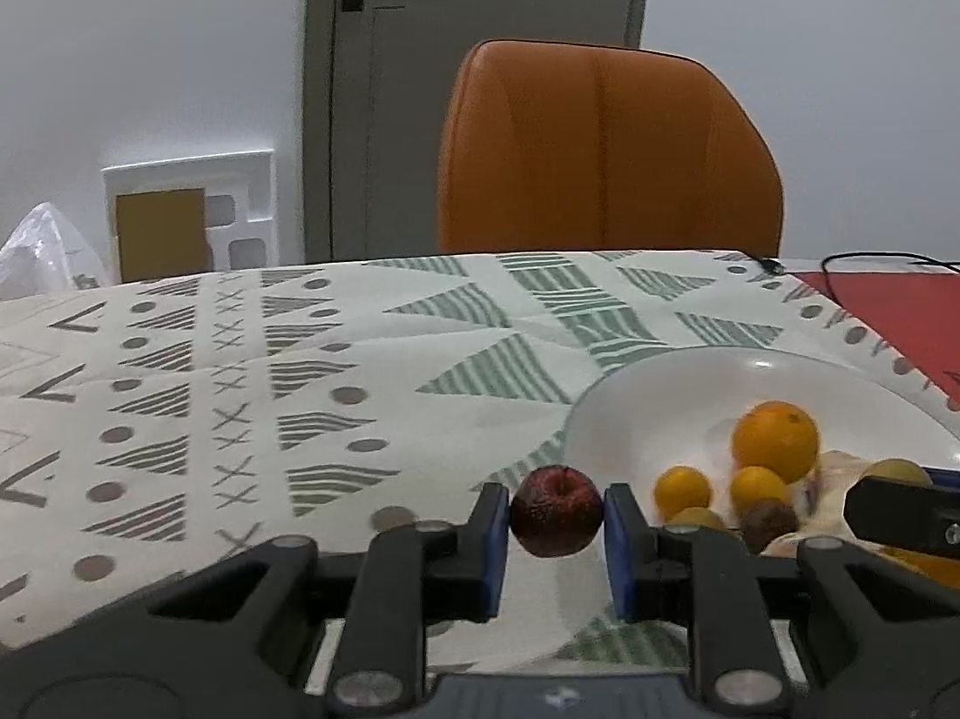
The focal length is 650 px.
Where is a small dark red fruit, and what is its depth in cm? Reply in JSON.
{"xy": [555, 520], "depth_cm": 13.5}
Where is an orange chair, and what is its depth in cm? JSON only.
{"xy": [610, 157], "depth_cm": 78.2}
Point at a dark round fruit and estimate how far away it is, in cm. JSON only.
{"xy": [767, 520], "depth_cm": 23.8}
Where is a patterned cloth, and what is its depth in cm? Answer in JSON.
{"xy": [235, 392], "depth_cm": 30.5}
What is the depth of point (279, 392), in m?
0.311
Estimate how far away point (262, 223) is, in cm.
149.5
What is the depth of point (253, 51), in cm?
130.4
